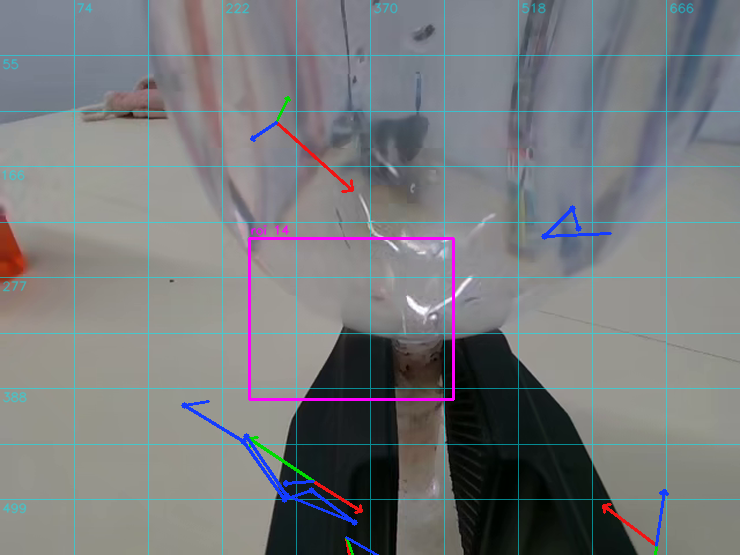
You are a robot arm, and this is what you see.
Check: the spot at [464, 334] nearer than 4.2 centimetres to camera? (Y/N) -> N
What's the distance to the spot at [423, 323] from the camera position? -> roughly 6.8 centimetres
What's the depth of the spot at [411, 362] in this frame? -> roughly 7.7 centimetres
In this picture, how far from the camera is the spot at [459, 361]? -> roughly 7.1 centimetres
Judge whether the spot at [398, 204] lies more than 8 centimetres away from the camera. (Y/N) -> N
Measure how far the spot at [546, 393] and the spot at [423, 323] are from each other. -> roughly 2.2 centimetres
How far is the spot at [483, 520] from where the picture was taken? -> roughly 6.3 centimetres
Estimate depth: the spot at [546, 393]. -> roughly 6.8 centimetres
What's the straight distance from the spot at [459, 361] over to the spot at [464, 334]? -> roughly 0.4 centimetres
